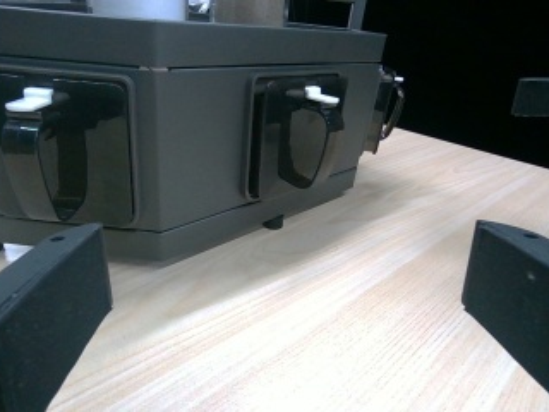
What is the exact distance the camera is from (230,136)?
22.3 centimetres

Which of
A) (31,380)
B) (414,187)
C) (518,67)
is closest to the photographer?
(31,380)

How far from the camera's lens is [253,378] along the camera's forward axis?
0.566ft

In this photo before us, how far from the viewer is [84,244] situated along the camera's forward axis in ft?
0.269

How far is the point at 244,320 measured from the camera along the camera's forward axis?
8.05 inches

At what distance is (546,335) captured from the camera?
0.075 m

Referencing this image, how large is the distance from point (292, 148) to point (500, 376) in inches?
6.63

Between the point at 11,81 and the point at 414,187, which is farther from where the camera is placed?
the point at 414,187

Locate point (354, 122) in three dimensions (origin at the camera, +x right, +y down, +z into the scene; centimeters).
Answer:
(6.6, -6.9, 31.2)

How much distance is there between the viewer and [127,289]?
0.216m

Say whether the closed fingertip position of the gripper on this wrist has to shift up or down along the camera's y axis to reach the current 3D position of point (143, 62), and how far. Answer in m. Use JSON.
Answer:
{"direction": "up", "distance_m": 0.075}

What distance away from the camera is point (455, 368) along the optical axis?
18.8cm

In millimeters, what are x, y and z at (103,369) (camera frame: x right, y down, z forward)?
(-78, 75, 166)

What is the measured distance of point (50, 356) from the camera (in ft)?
0.229

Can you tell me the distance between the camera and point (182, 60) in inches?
7.11

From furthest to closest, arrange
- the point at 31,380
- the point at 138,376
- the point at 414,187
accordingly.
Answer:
the point at 414,187 → the point at 138,376 → the point at 31,380

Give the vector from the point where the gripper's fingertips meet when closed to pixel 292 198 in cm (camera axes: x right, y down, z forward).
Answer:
(1.0, -1.4, 18.5)

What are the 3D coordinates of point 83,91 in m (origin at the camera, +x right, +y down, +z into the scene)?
(-0.092, -0.055, 0.173)

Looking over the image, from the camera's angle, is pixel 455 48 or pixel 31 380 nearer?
pixel 31 380

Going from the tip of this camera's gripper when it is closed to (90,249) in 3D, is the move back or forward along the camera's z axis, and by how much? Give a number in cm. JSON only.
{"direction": "back", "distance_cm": 3.0}

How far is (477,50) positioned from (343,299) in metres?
0.943

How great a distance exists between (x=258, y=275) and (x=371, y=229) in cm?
11.5

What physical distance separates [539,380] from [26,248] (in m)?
0.273

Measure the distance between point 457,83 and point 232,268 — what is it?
3.124 ft

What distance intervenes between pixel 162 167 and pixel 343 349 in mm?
134

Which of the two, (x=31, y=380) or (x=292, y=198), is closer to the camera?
(x=31, y=380)

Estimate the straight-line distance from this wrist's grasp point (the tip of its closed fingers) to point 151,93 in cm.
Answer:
10.9
